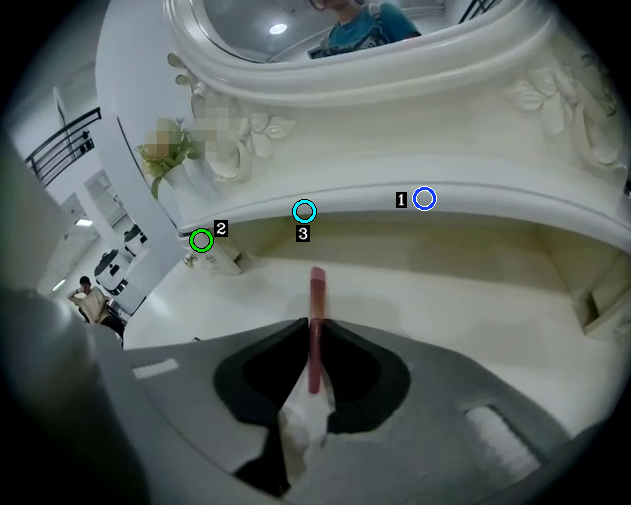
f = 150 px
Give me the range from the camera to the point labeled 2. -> 158 mm
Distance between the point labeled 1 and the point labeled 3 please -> 60 mm
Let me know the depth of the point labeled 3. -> 83 mm
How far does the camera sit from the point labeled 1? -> 51 mm
